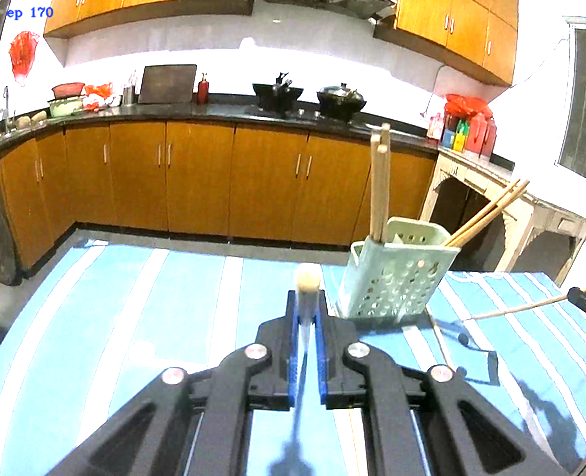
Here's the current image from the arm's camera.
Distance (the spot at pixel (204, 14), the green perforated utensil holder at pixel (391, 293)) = 208cm
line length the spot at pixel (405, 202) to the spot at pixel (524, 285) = 111cm
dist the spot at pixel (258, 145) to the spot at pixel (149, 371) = 126cm
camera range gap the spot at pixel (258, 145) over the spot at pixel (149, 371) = 109cm
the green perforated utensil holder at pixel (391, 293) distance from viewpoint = 32cm
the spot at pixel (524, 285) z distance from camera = 51cm
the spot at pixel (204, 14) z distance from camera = 134cm
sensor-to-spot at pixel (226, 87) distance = 164cm
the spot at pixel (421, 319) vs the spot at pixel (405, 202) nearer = the spot at pixel (421, 319)
